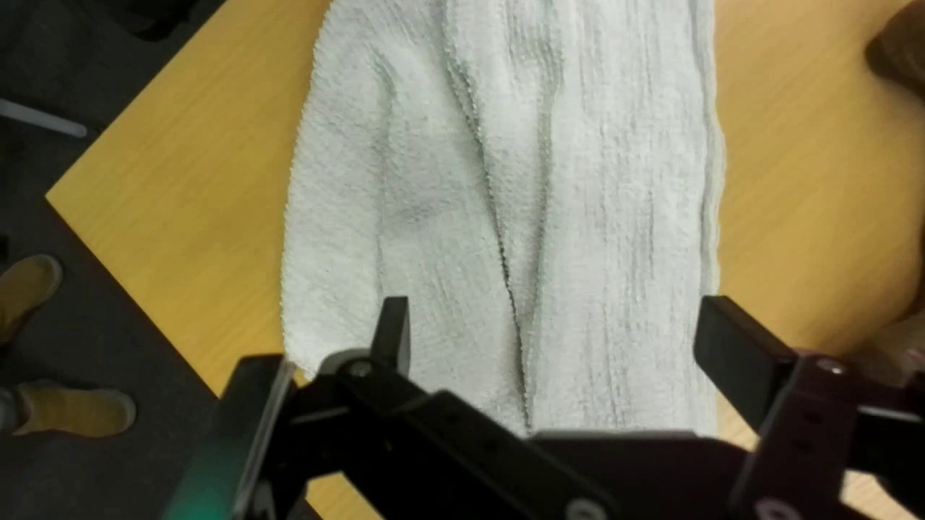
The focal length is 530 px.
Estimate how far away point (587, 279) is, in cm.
26.8
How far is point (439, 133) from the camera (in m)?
0.274
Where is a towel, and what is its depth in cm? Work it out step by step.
Pixel: (506, 185)
Edges: (285, 217), (716, 217)
Size in the image = 716 - 285 = 431 px
Actual size ≈ 22.2 cm
Distance = focal length * actual size / size in the image = 530 * 22.2 / 431 = 27.3 cm
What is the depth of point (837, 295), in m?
0.261
